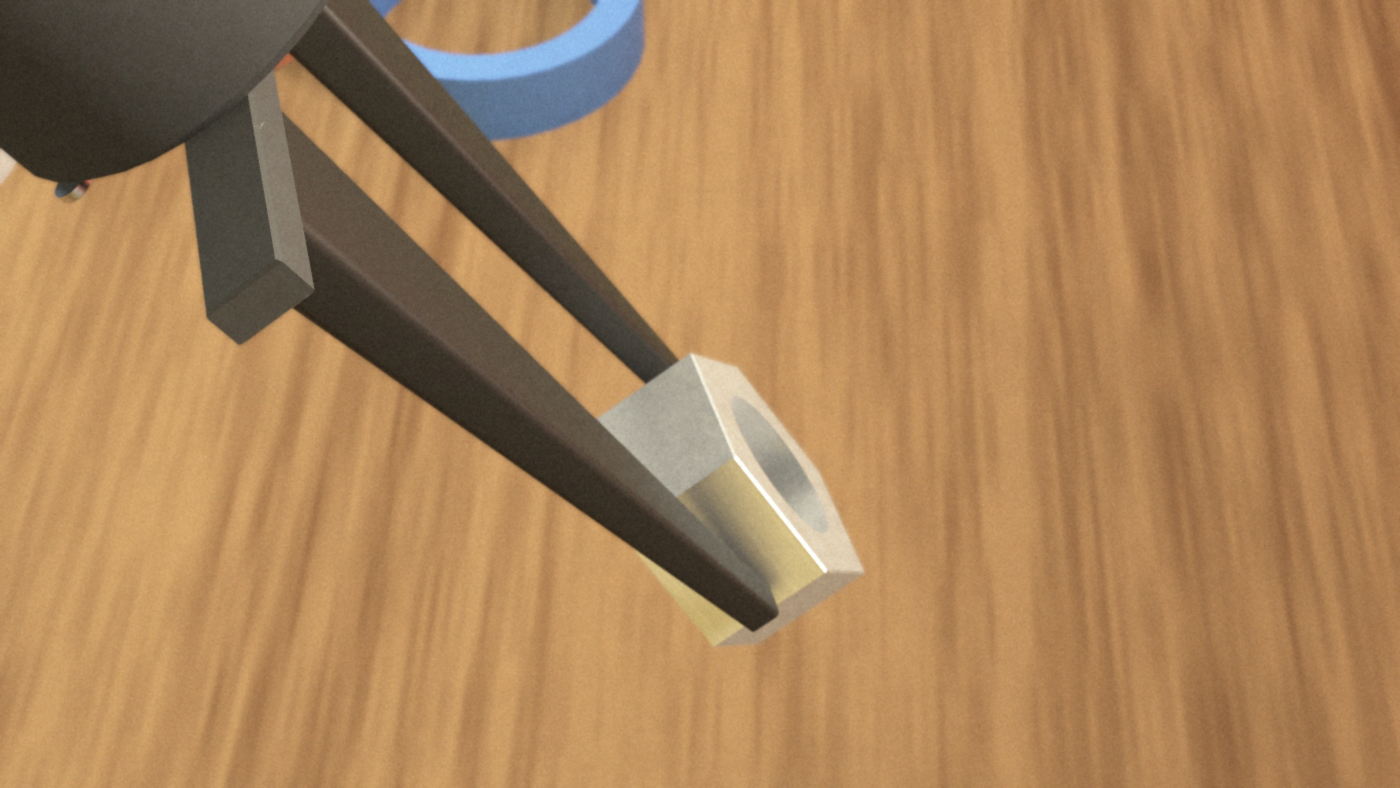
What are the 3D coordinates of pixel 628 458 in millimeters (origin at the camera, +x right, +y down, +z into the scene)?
(-10, 9, 322)

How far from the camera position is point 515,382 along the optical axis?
296 mm

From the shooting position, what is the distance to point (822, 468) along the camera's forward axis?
65.0 centimetres

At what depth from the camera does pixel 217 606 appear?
0.619 m

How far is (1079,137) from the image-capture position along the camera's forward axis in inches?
29.32

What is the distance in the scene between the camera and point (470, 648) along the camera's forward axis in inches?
23.96

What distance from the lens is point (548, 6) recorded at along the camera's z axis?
79.4 cm

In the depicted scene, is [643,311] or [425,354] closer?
[425,354]

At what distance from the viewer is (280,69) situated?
0.772 m

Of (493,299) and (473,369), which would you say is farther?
(493,299)

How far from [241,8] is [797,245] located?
1.489 feet

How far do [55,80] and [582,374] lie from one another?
0.414 metres

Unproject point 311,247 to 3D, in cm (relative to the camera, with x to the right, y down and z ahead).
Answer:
(-4.2, -1.6, 26.4)

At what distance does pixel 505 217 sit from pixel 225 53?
0.291ft

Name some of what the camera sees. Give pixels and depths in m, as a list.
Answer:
- nut (736, 490): 0.345 m

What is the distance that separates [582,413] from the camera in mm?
315

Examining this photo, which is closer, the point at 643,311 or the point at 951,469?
the point at 951,469

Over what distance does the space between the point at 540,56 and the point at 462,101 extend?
0.090 feet
